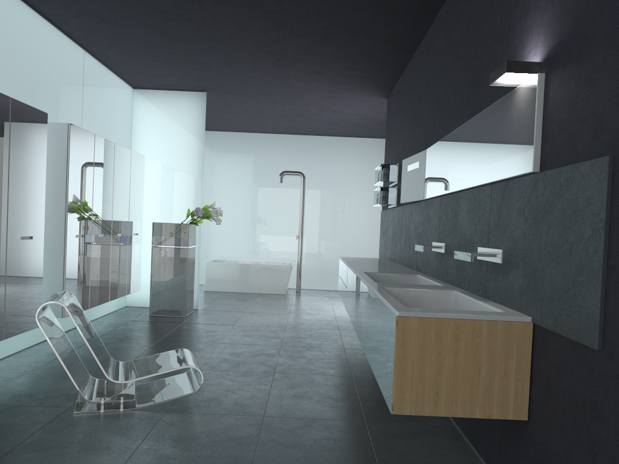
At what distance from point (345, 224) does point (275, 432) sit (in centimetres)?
946

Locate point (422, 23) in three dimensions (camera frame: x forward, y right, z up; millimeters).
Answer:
(5818, 1230, 2394)

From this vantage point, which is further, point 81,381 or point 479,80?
point 81,381

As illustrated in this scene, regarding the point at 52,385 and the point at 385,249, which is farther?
the point at 385,249

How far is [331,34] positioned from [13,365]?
4.97m

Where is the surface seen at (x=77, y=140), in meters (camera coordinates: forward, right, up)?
(6.24, -2.70, 1.20)

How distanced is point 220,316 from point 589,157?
23.2 feet

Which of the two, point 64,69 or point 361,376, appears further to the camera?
point 64,69

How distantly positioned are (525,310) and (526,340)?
7.0 inches

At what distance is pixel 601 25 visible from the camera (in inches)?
91.5

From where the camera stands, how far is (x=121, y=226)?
25.6ft

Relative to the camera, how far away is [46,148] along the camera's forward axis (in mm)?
5525

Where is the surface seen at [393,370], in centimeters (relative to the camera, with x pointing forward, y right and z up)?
(288, 45, -68)

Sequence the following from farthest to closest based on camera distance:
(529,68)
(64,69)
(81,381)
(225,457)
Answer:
1. (64,69)
2. (81,381)
3. (225,457)
4. (529,68)

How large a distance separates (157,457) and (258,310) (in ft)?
20.3

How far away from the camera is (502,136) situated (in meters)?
3.39

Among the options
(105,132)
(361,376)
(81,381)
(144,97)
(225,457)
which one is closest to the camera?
(225,457)

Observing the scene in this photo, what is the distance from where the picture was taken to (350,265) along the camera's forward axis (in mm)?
6406

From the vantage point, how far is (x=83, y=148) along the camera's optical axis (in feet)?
21.0

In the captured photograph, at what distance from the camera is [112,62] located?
7.79 metres

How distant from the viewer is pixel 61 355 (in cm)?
415

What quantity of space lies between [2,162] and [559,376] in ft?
15.4

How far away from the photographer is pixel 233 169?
1309cm
